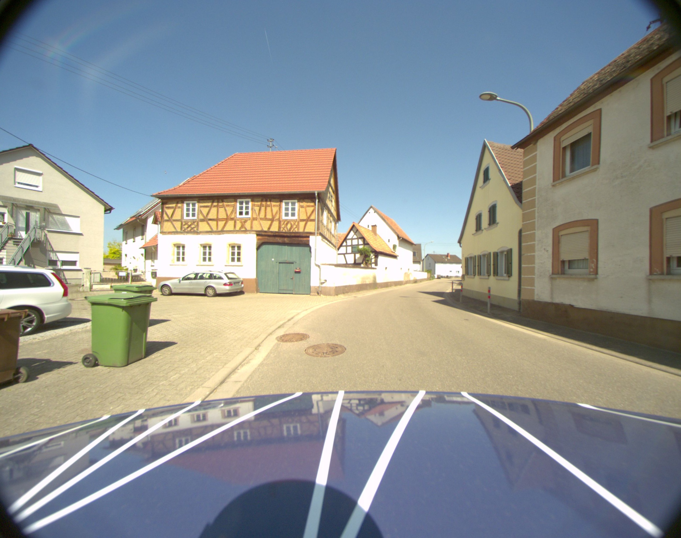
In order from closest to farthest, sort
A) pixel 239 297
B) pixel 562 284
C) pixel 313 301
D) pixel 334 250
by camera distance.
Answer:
pixel 562 284
pixel 313 301
pixel 239 297
pixel 334 250

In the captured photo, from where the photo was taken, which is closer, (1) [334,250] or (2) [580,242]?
(2) [580,242]

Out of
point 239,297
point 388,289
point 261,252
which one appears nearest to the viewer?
point 239,297

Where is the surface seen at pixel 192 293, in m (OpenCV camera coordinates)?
(-8.40, 1.22, 13.46)

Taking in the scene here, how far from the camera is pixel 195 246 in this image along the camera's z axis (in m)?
15.9

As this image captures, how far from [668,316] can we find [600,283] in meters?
1.30

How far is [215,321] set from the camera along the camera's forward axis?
294 inches

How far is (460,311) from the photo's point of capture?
34.3 feet

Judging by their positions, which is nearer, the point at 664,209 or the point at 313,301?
the point at 664,209

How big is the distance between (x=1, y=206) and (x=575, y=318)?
97.5ft

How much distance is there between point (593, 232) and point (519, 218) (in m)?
3.94

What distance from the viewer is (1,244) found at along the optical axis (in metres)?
14.3

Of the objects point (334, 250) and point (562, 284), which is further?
point (334, 250)

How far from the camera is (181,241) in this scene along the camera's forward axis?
1601 cm

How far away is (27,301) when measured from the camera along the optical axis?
5096 millimetres

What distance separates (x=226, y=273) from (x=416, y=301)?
1203cm

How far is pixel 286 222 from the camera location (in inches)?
597

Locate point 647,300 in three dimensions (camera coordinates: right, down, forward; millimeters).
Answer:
(6410, 613, 5012)

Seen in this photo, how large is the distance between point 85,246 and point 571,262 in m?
28.5

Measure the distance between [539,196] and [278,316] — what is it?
9.55 metres

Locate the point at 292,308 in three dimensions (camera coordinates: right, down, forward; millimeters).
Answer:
(-2163, 1627, 10489)

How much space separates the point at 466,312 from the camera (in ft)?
33.8

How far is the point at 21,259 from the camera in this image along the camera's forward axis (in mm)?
14133
